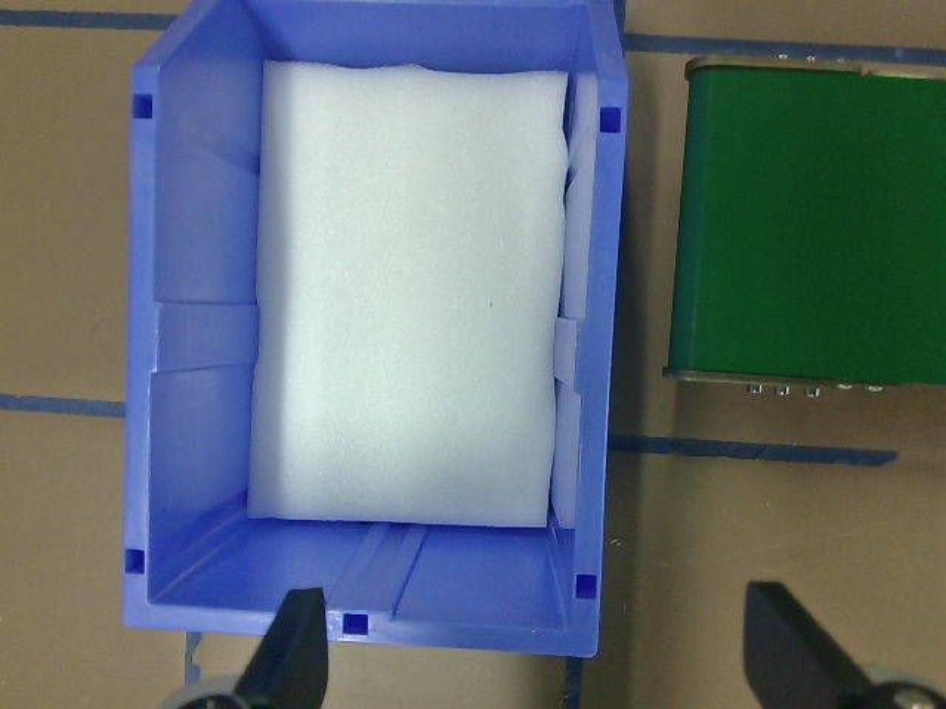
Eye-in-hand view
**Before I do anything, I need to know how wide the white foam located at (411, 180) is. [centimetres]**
16.4cm

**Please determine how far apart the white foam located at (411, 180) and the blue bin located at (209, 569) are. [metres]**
0.221m

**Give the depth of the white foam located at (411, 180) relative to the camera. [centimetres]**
37.1cm

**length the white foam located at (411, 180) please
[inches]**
9.7in

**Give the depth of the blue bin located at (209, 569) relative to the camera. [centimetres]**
32.1cm

